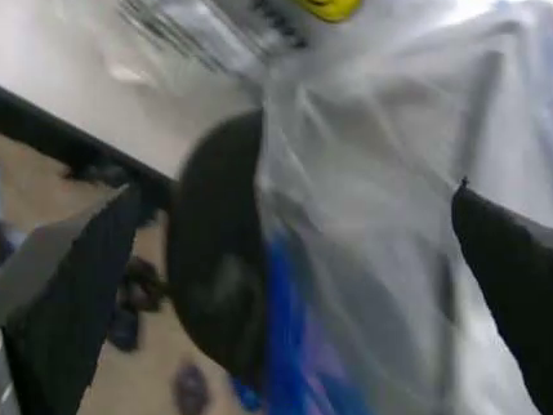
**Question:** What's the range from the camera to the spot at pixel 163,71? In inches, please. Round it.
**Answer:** Roughly 15in

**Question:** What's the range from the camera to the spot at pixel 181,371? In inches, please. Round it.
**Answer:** Roughly 22in

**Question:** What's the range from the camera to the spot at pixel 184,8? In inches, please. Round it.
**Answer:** Roughly 14in

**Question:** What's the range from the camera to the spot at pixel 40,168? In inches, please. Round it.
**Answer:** Roughly 20in

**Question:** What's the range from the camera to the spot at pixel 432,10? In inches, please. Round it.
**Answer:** Roughly 17in

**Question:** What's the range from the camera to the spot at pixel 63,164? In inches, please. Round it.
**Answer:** Roughly 21in

